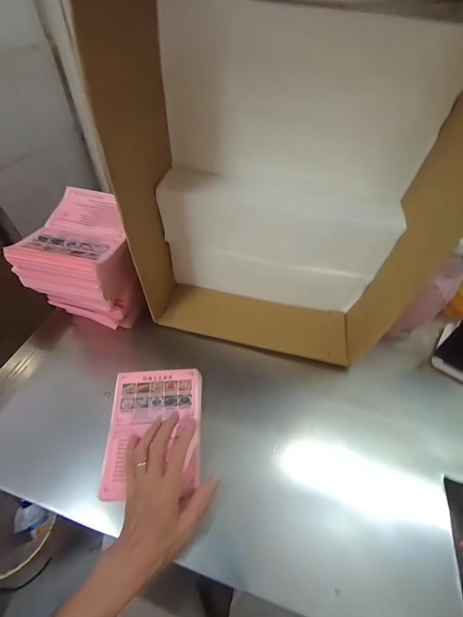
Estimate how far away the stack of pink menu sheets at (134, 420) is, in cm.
40.1
